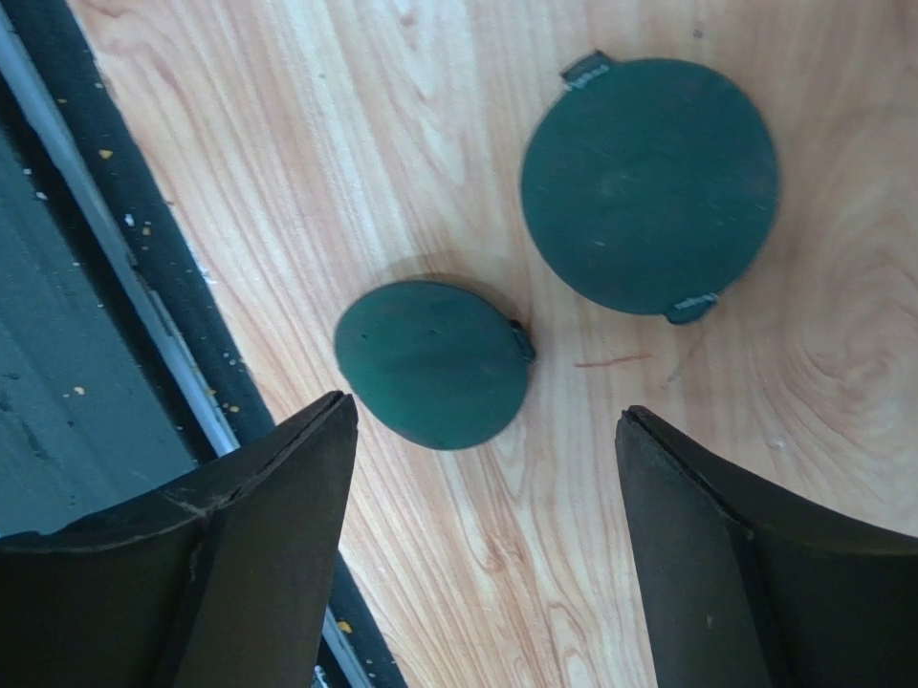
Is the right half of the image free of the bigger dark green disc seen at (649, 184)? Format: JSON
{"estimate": "no"}

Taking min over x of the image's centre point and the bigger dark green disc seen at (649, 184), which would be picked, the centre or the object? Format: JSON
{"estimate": "the centre"}

